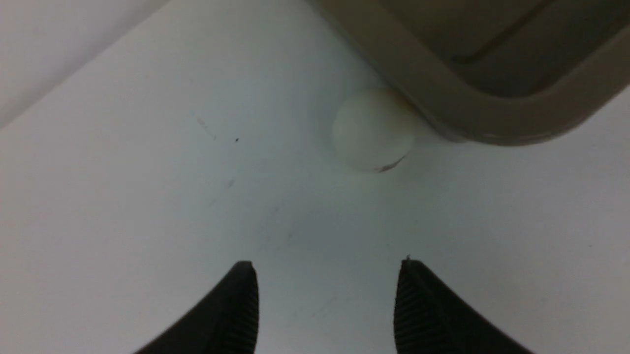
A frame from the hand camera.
The depth of pixel (x=7, y=137) is 26cm.
Pixel (x=524, y=163) and pixel (x=582, y=46) are 7cm apart.
The actual distance between pixel (x=7, y=137) and pixel (x=590, y=41) is close to 33cm.
The camera depth at pixel (x=524, y=163) is 22cm.
When pixel (x=582, y=46) and pixel (x=524, y=313) are compared by camera distance, the farther is pixel (x=582, y=46).
Measured from the camera, pixel (x=590, y=41) is 24cm away.
The z-distance from the camera to pixel (x=220, y=250) is 22cm.
Straight-line distance, pixel (x=524, y=313) to pixel (x=157, y=293): 17cm.
